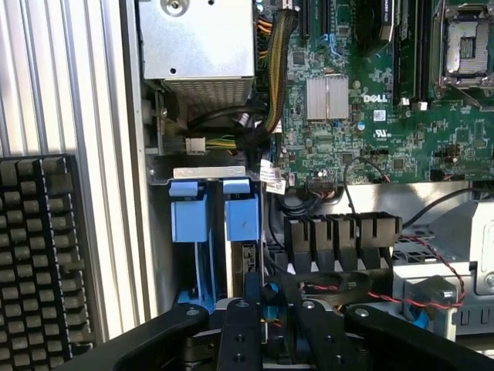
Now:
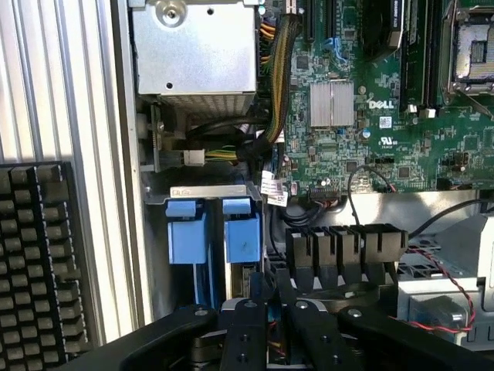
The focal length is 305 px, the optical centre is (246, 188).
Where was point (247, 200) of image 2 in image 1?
[246, 181]
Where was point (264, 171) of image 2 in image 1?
[262, 160]
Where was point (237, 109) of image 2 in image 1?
[236, 99]
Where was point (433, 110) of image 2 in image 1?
[425, 103]
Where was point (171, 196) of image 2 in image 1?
[174, 177]
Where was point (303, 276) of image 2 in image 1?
[301, 260]
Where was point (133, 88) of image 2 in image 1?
[139, 73]
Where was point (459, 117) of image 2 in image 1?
[451, 110]
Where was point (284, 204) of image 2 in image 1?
[282, 192]
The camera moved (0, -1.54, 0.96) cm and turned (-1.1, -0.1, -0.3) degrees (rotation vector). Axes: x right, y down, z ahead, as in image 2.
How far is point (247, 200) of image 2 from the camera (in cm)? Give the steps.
In image 1: (246, 181)
Lens distortion: small
With the camera's turn undone = (246, 181) rotated by (1.1, 0.1, 0.3) degrees = (247, 175)
Disparity in y = 175 - 200 = -25 px
Pixels from centre = 175 - 188 = -13 px
Depth = (focal length * move down - pixels from centre * move ahead) / disparity = (305 * (-1.54) - (-13) * 0.96) / (-25) = (-469.7 - (-12.48)) / (-25) = -457.22 / (-25) = 18.3 cm
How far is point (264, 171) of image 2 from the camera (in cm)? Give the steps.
In image 1: (262, 160)
Lens distortion: small
With the camera's turn undone = (262, 160) rotated by (1.1, 0.1, 0.3) degrees = (263, 154)
Disparity in y = 154 - 171 = -17 px
Pixels from centre = 154 - 188 = -34 px
Depth = (focal length * move down - pixels from centre * move ahead) / disparity = (305 * (-1.54) - (-34) * 0.96) / (-17) = (-469.7 - (-32.64)) / (-17) = -437.06 / (-17) = 25.7 cm
